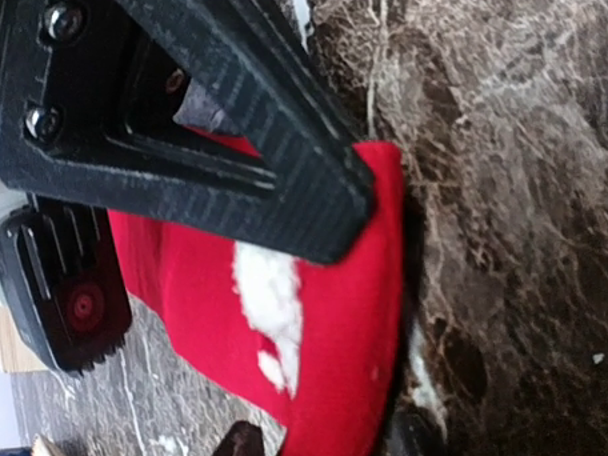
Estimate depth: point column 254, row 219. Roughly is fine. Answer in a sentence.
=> Point column 254, row 219 appears at a camera distance of 79 mm.
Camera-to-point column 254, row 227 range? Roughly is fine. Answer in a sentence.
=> The camera depth at point column 254, row 227 is 79 mm.
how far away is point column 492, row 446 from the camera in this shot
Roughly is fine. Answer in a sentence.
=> The range from the camera to point column 492, row 446 is 84 mm.
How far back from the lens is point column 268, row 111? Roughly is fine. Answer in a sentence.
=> The camera is separated from point column 268, row 111 by 68 mm.
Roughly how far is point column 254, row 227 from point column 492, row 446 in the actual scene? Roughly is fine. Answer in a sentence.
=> The estimated distance from point column 492, row 446 to point column 254, row 227 is 67 mm.
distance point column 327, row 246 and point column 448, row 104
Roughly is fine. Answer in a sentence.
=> Point column 327, row 246 and point column 448, row 104 sit about 43 mm from each other.
